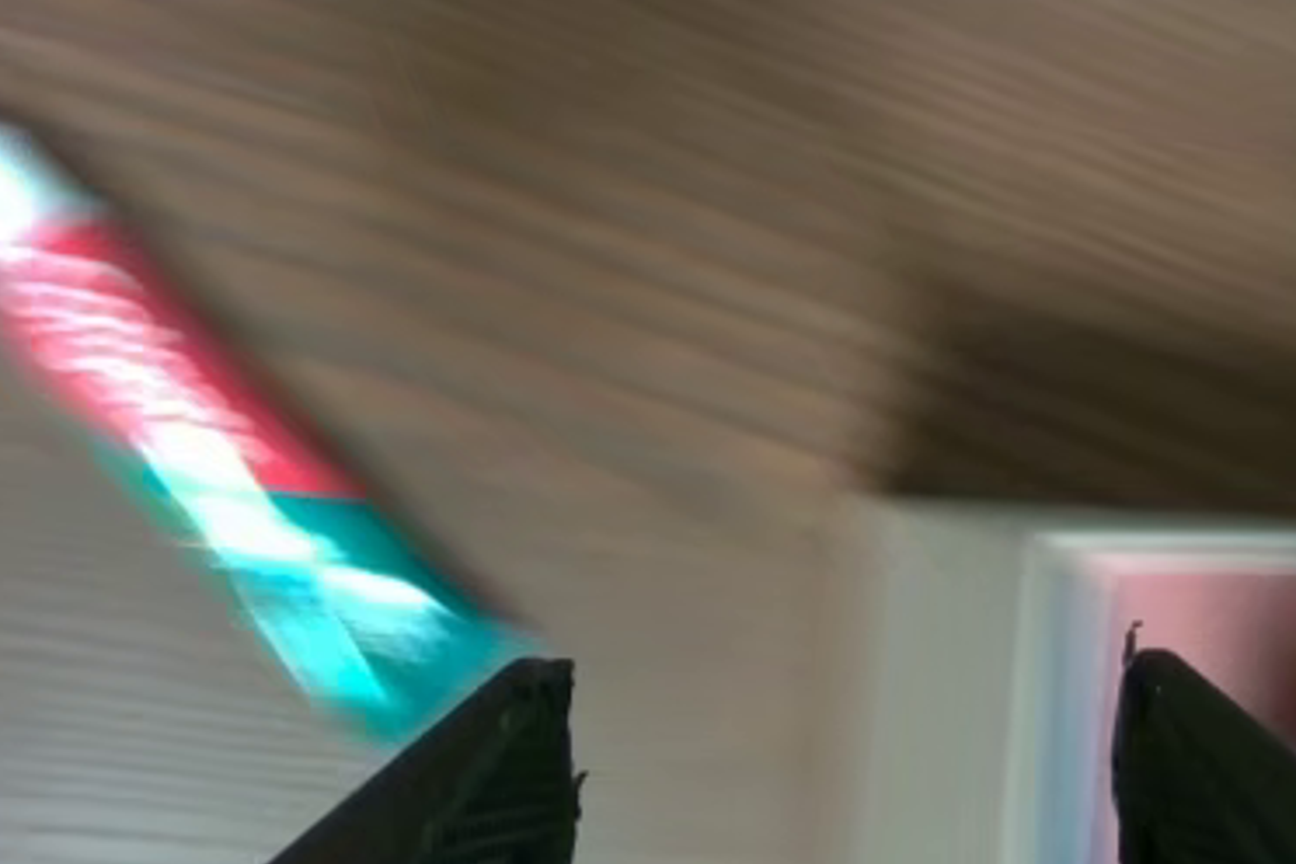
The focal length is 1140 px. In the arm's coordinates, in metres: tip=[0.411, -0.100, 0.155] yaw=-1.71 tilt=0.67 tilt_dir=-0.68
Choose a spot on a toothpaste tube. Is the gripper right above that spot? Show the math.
Toothpaste tube: at (381, 639)
Spot straight below the gripper: (526, 538)
Gap right in the image ≈ -0.030 m
Gap up in the image ≈ -0.018 m
Image right, in the arm's axes = (cos(yaw), sin(yaw)) = (cos(-1.71), sin(-1.71)) = (-0.139, -0.990)
Image up, in the arm's axes = (-sin(yaw), cos(yaw)) = (0.990, -0.139)
Move = gap right × image right + gap up × image up = -0.030 × (-0.139, -0.990) + (-0.018) × (0.990, -0.139) = (-0.014, 0.032) m
Goal = tip + move = (0.411, -0.100) + (-0.014, 0.032) = (0.397, -0.068) m
Distance to move = √((-0.014)² + 0.032²) = 0.035 m
Lined up (within 0.02 m)? 0.035 ≥ 0.02, so no
